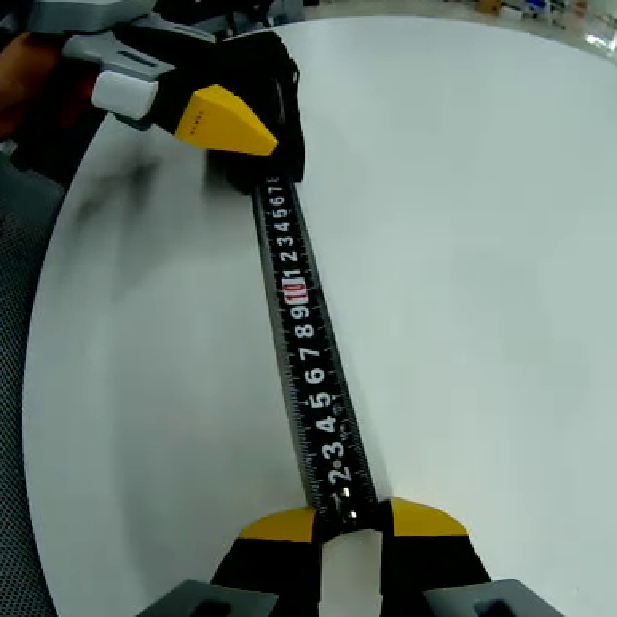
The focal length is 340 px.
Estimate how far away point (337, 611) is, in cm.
10.9
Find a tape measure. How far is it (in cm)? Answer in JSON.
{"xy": [326, 432], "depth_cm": 11.7}
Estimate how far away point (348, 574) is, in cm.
11.5
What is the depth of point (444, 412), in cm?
14.0
